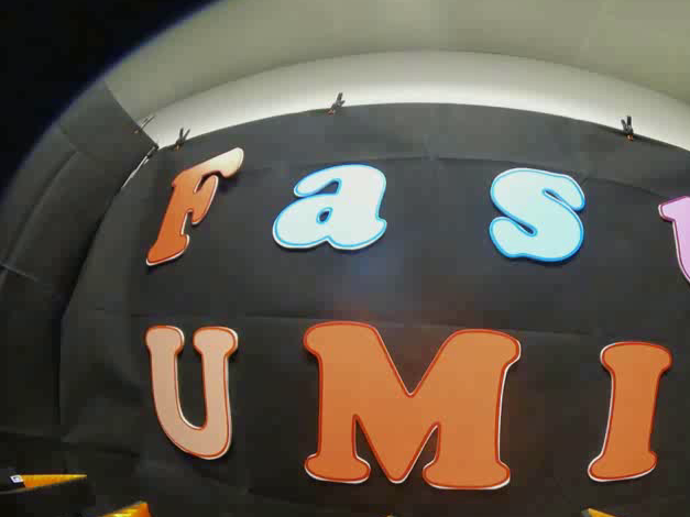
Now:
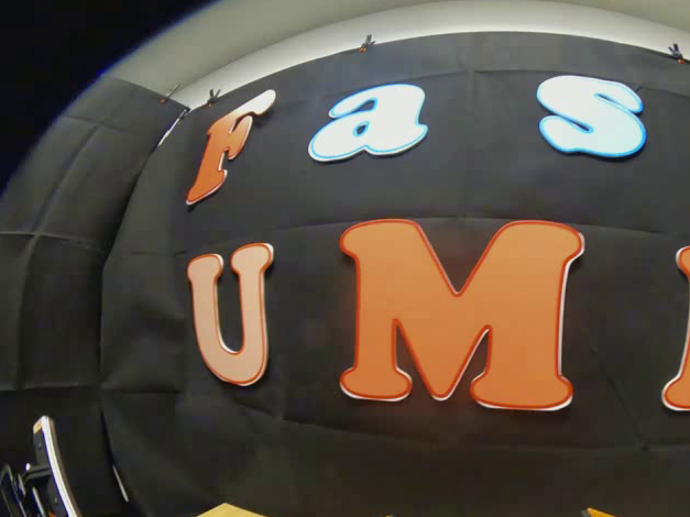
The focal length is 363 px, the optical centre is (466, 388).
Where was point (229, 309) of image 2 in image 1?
[191, 386]
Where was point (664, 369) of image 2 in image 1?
[588, 449]
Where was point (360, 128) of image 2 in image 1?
[323, 214]
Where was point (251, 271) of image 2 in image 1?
[214, 353]
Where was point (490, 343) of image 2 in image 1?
[439, 437]
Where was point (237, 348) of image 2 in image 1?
[199, 424]
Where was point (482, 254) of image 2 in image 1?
[432, 361]
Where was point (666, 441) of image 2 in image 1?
[595, 505]
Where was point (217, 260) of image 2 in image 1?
[178, 334]
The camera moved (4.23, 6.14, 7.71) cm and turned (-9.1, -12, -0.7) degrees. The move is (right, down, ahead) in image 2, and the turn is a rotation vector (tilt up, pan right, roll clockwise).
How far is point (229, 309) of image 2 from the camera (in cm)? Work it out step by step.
In image 1: (191, 386)
Lens distortion: too large to triangulate
Estimated depth ≈ 55.1 cm
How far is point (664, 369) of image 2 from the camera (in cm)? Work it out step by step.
In image 1: (588, 449)
Lens distortion: too large to triangulate
Estimated depth ≈ 46.4 cm
